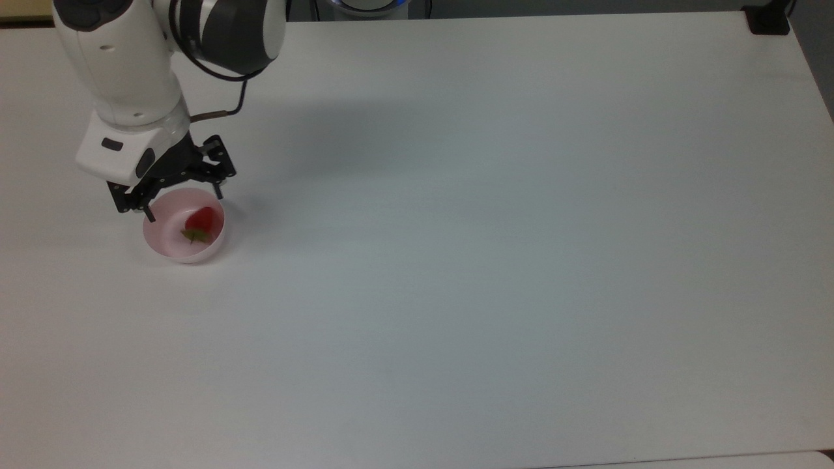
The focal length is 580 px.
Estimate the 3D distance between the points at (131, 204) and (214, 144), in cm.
13.1
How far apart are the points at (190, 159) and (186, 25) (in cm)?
17.1
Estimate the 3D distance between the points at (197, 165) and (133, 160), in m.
0.136
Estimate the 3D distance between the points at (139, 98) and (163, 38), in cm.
6.2
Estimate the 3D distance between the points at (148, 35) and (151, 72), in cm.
3.6
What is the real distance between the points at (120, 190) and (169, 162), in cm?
8.6
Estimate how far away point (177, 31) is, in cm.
56.8
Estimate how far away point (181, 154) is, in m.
0.660
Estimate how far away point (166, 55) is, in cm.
55.4
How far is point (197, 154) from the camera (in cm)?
71.0
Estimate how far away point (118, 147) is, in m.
0.587
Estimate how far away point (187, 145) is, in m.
0.667
